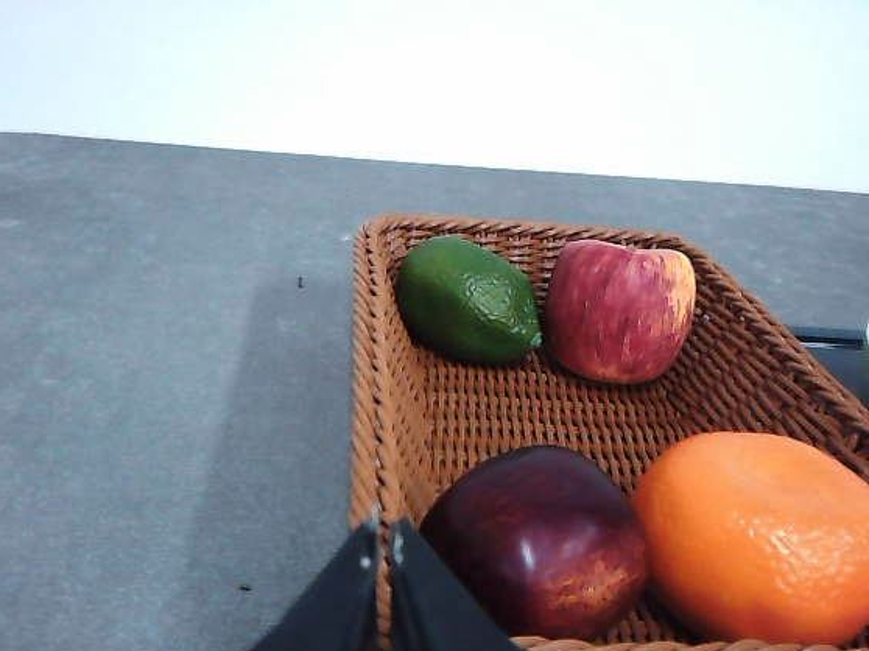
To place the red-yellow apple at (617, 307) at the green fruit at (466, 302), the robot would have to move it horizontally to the left in the image.
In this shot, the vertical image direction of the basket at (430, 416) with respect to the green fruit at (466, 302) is down.
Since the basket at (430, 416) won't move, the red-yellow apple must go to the left in the image to meet it.
